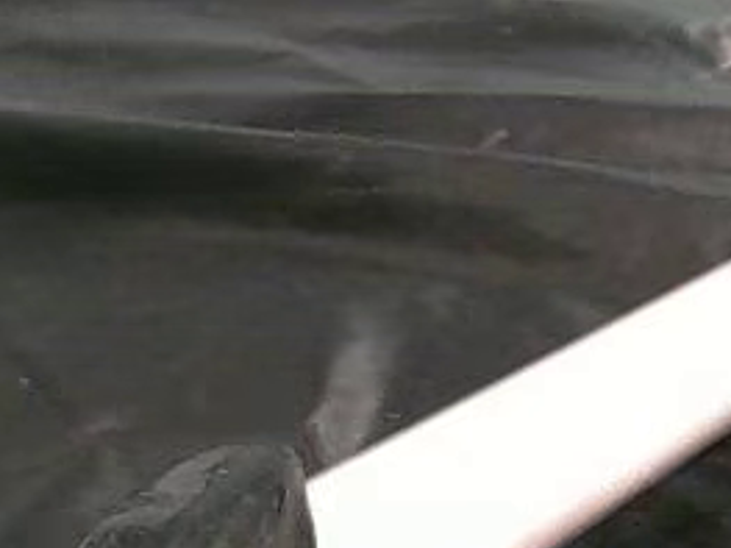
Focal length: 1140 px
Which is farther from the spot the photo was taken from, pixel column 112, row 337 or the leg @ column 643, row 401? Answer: pixel column 112, row 337
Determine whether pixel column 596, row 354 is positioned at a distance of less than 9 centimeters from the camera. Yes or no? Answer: No.
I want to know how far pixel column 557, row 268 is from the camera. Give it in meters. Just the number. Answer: 0.321
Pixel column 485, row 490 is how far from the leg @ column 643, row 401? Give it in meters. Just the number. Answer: 0.036
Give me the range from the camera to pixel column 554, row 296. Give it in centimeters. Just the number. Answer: 31.1
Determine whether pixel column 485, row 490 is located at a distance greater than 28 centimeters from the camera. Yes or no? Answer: No.
